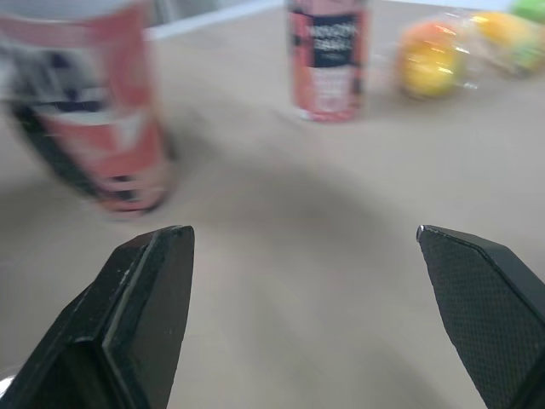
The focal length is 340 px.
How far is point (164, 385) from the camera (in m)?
0.069
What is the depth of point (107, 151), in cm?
19.6
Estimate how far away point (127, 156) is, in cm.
20.4
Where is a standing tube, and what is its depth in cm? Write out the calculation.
Location: (328, 60)
Opposite edges: (292, 61), (364, 61)
Size in pixels = 364 - 292 = 72 px
Real size ≈ 6.6 cm
Distance = focal length × real size / size in pixels = 340 × 6.6 / 72 = 31.2 cm
